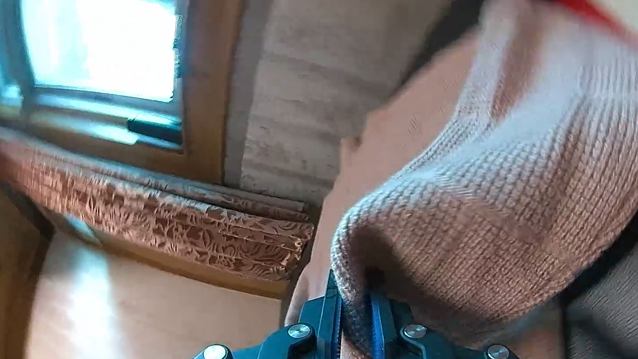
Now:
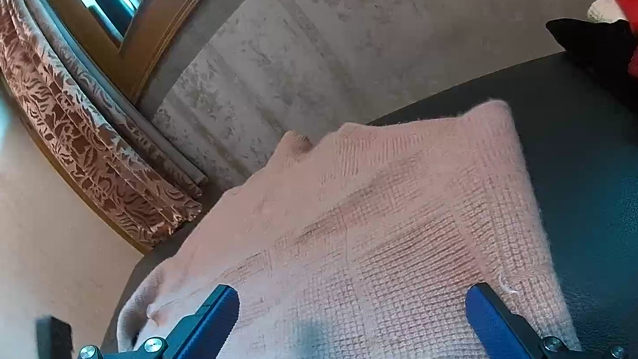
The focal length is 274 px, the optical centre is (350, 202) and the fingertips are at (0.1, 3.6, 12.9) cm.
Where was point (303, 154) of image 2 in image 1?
[358, 147]
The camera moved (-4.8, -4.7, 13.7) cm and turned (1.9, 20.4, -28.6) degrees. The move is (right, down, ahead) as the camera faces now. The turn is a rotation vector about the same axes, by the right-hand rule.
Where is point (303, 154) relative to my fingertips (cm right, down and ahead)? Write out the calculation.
Same point in image 1: (358, 147)
Lens distortion: too large to triangulate
Depth ≈ 33.0 cm
Right of the camera = (x - centre x) × depth / focal length = (303 - 350) × 33.0 / 274 = -5.7 cm
Down from the camera = (y - centre y) × depth / focal length = (154 - 202) × 33.0 / 274 = -5.8 cm
Offset = (right, down, depth) - fingertips = (-5.7, -5.8, 33.0) - (0.1, 3.6, 12.9) = (-5.8, -9.4, 20.1) cm
Is that point where the fingertips would close? no
